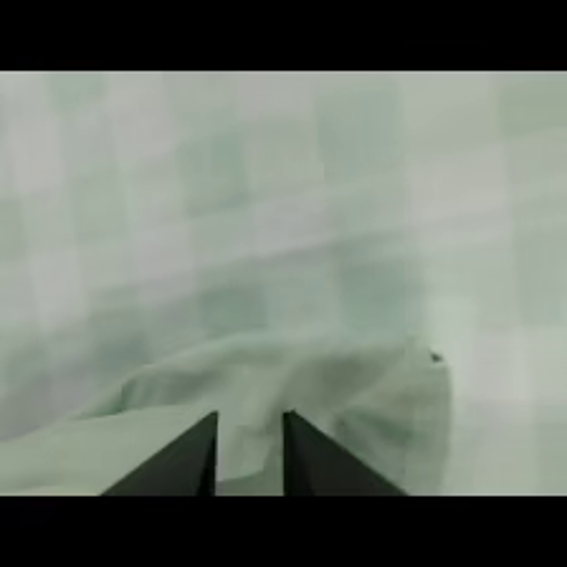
[INFO] real distance point (x=206, y=353) to point (x=239, y=325) (centimeters): 3
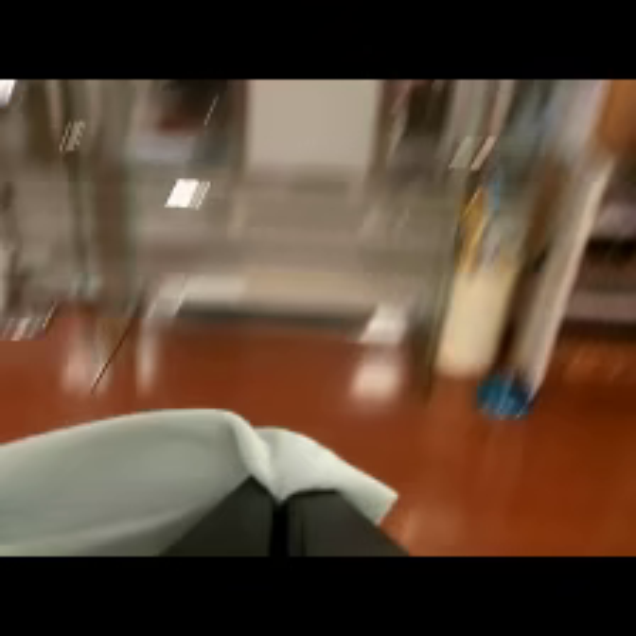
[INFO] real distance point (x=86, y=203) to point (x=58, y=242) (centimeters): 10
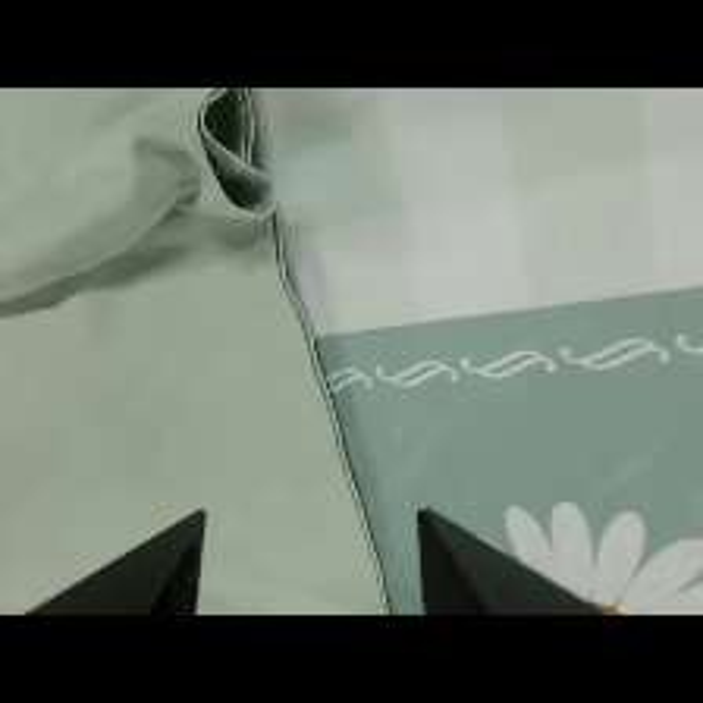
[INFO] real distance point (x=255, y=531) to point (x=676, y=547) (centimeters): 19
